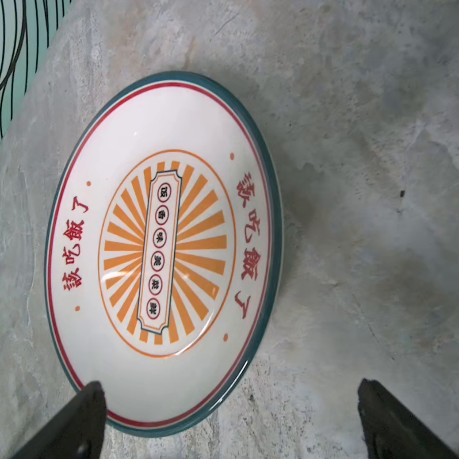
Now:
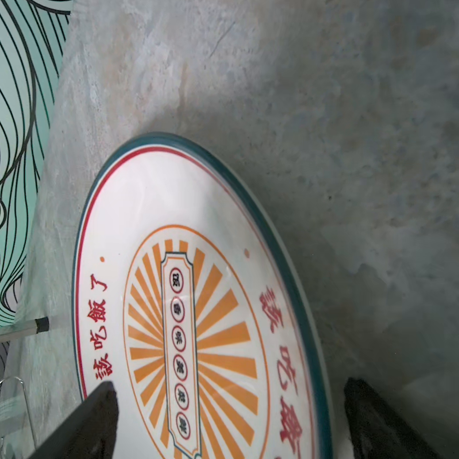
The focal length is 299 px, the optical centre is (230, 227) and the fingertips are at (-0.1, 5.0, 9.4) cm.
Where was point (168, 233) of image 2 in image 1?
[161, 157]
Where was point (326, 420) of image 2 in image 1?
[279, 244]
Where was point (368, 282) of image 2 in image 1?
[307, 173]
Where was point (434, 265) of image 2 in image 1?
[344, 157]
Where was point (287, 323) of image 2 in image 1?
[259, 192]
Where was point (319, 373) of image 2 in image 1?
[279, 217]
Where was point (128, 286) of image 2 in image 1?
[111, 207]
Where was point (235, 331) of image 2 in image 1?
[212, 219]
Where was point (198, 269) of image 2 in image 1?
[187, 180]
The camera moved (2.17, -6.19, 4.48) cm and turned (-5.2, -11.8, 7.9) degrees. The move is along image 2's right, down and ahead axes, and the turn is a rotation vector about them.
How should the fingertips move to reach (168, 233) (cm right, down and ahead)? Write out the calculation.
Match in image 1: (161, 157)
Lens distortion: small
With the camera's turn undone = (161, 157) rotated by (5.2, 11.8, -7.9) degrees = (212, 136)
Disparity in y = 136 − 233 = -97 px
Pixels from centre = 136 − 227 = -91 px
Depth = (focal length × move down − pixels from centre × move ahead) / disparity = (299 × (-6.19) − (-91) × 4.48) / (-97) = (-1850.81 − (-407.68)) / (-97) = -1443.13 / (-97) = 14.9 cm
Right of the camera = (x − centre x) × depth / focal length = (168 − 230) × 14.9 / 299 = -3.1 cm
Down from the camera = (y − centre y) × depth / focal length = (233 − 227) × 14.9 / 299 = 0.3 cm
Offset = (right, down, depth) − fingertips = (-3.1, 0.3, 14.9) − (-0.1, 5.0, 9.4) = (-3.0, -4.7, 5.5) cm
Between the fingers? no
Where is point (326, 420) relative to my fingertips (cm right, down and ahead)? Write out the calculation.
Match in image 1: (279, 244)
Lens distortion: small
With the camera's turn undone = (279, 244) rotated by (5.2, 11.8, -7.9) degrees = (345, 205)
Disparity in y = 205 − 420 = -215 px
Pixels from centre = 205 − 227 = -22 px
Depth = (focal length × move down − pixels from centre × move ahead) / disparity = (299 × (-6.19) − (-22) × 4.48) / (-215) = (-1850.81 − (-98.56)) / (-215) = -1752.25 / (-215) = 8.2 cm
Right of the camera ≈ 2.6 cm
Down from the camera ≈ 4.9 cm
Offset = (right, down, depth) − fingertips = (2.6, 4.9, 8.2) − (-0.1, 5.0, 9.4) = (2.7, -0.1, -1.2) cm
Between the fingers? maybe
